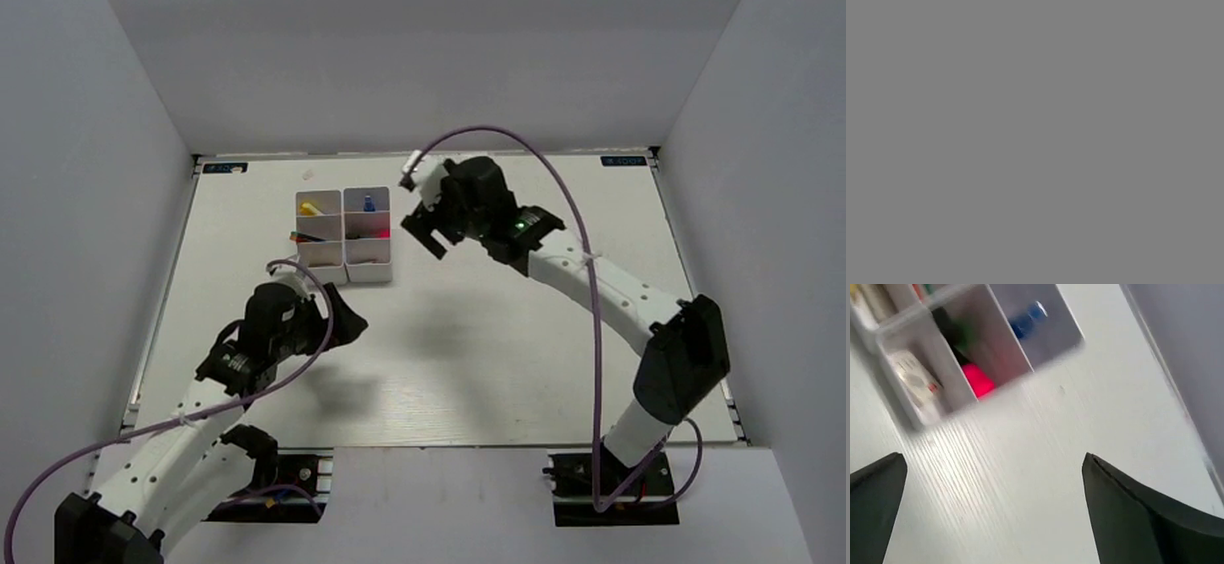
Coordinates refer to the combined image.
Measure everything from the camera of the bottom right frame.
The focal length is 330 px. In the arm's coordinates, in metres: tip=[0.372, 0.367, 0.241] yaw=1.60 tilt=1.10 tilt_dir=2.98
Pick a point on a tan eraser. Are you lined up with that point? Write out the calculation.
Tan eraser: at (864, 287)
Where the gripper would land if it went straight down: (927, 473)
Gap right in the image ≈ -0.077 m
Gap up in the image ≈ 0.191 m
Image right, in the arm's axes = (cos(yaw), sin(yaw)) = (cos(1.60), sin(1.60)) = (-0.029, 1.000)
Image up, in the arm's axes = (-sin(yaw), cos(yaw)) = (-1.000, -0.029)
Move = gap right * image right + gap up * image up = -0.077 * (-0.029, 1.000) + 0.191 * (-1.000, -0.029) = (-0.189, -0.083) m
Target = tip + move = (0.372, 0.367) + (-0.189, -0.083) = (0.183, 0.284) m
Length of the move = sqrt((-0.189)^2 + (-0.083)^2) = 0.206 m
Lined up (within 0.02 m)? 0.206 >= 0.02, so no
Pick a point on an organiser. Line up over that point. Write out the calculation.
Organiser: at (1062, 321)
Where the gripper would land if it went straight down: (927, 473)
Gap right in the image ≈ 0.092 m
Gap up in the image ≈ 0.129 m
Image right, in the arm's axes = (cos(yaw), sin(yaw)) = (cos(1.60), sin(1.60)) = (-0.029, 1.000)
Image up, in the arm's axes = (-sin(yaw), cos(yaw)) = (-1.000, -0.029)
Move = gap right * image right + gap up * image up = 0.092 * (-0.029, 1.000) + 0.129 * (-1.000, -0.029) = (-0.132, 0.088) m
Target = tip + move = (0.372, 0.367) + (-0.132, 0.088) = (0.240, 0.455) m
Length of the move = sqrt((-0.132)^2 + 0.088^2) = 0.159 m
Lined up to begin with (within 0.02 m)? 0.159 >= 0.02, so no
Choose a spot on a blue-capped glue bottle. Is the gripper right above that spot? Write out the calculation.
Blue-capped glue bottle: at (1029, 318)
Where the gripper would land if it went straight down: (927, 473)
Gap right in the image ≈ 0.062 m
Gap up in the image ≈ 0.128 m
Image right, in the arm's axes = (cos(yaw), sin(yaw)) = (cos(1.60), sin(1.60)) = (-0.029, 1.000)
Image up, in the arm's axes = (-sin(yaw), cos(yaw)) = (-1.000, -0.029)
Move = gap right * image right + gap up * image up = 0.062 * (-0.029, 1.000) + 0.128 * (-1.000, -0.029) = (-0.130, 0.058) m
Target = tip + move = (0.372, 0.367) + (-0.130, 0.058) = (0.242, 0.425) m
Length of the move = sqrt((-0.130)^2 + 0.058^2) = 0.142 m
Lined up (within 0.02 m)? 0.142 >= 0.02, so no
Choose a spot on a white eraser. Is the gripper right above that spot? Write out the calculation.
White eraser: at (916, 378)
Where the gripper would land if it went straight down: (927, 473)
Gap right in the image ≈ -0.018 m
Gap up in the image ≈ 0.102 m
Image right, in the arm's axes = (cos(yaw), sin(yaw)) = (cos(1.60), sin(1.60)) = (-0.029, 1.000)
Image up, in the arm's axes = (-sin(yaw), cos(yaw)) = (-1.000, -0.029)
Move = gap right * image right + gap up * image up = -0.018 * (-0.029, 1.000) + 0.102 * (-1.000, -0.029) = (-0.101, -0.021) m
Target = tip + move = (0.372, 0.367) + (-0.101, -0.021) = (0.271, 0.346) m
Length of the move = sqrt((-0.101)^2 + (-0.021)^2) = 0.103 m
Lined up (within 0.02 m)? 0.103 >= 0.02, so no
